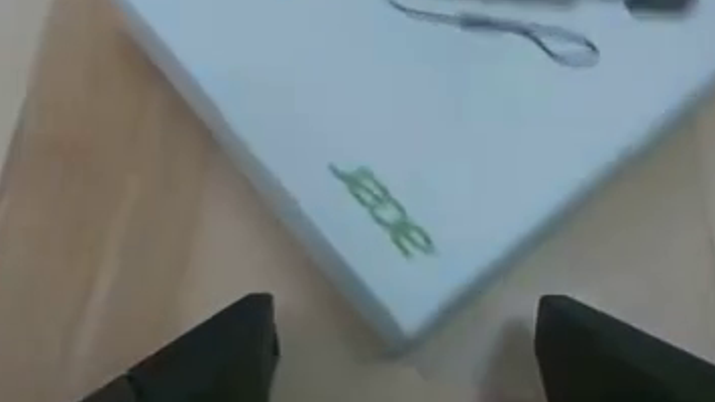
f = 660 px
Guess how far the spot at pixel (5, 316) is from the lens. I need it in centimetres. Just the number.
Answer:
10.9
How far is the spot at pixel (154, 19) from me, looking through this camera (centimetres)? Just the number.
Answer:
12.0
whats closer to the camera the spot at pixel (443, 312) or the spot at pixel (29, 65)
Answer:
spot at pixel (443, 312)
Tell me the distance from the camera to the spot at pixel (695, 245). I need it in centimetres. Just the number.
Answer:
12.4
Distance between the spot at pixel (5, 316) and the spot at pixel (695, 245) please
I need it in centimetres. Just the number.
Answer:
12.5
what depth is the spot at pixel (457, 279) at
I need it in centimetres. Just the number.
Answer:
10.6
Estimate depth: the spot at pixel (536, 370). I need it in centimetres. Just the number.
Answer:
11.2
